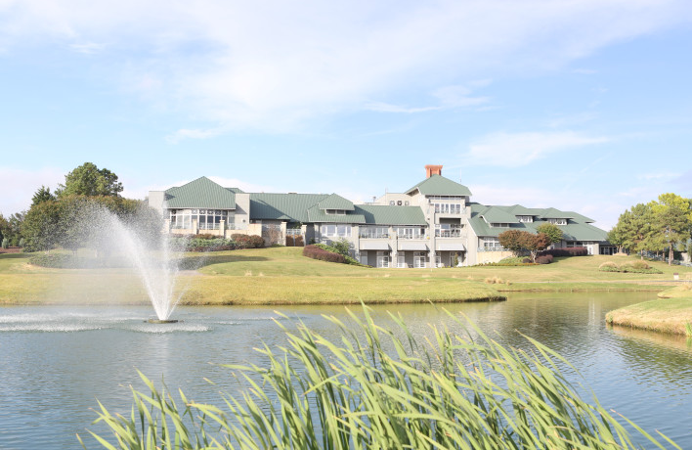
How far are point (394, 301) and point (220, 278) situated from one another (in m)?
13.6

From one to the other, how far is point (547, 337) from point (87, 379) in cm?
1728

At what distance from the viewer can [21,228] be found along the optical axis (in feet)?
215

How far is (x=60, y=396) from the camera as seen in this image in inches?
552

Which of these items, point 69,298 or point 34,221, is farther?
point 34,221

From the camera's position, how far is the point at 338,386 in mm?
4938

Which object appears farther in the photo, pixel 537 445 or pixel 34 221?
pixel 34 221

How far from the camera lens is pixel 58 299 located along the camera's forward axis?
37.2m

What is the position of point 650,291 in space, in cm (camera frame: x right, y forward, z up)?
(2600, 5003, -565)

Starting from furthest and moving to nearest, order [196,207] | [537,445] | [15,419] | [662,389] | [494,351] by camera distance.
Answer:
1. [196,207]
2. [662,389]
3. [15,419]
4. [494,351]
5. [537,445]

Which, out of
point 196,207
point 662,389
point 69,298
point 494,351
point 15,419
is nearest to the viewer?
point 494,351

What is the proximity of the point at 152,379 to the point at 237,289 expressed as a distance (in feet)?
80.1

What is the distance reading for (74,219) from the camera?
60.0 metres

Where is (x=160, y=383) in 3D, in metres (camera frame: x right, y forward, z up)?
(-4.53, 14.23, -3.88)

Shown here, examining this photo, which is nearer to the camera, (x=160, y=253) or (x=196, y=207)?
(x=160, y=253)

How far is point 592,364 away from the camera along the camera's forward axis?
18.6 metres

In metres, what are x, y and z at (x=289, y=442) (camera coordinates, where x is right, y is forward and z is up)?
(-0.45, 4.67, -1.74)

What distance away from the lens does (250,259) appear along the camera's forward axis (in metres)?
63.1

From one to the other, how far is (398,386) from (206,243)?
226 ft

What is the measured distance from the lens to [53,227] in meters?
59.6

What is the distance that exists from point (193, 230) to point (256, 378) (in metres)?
64.1

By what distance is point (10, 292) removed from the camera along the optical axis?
3758 centimetres

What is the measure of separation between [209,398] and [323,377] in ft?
31.8
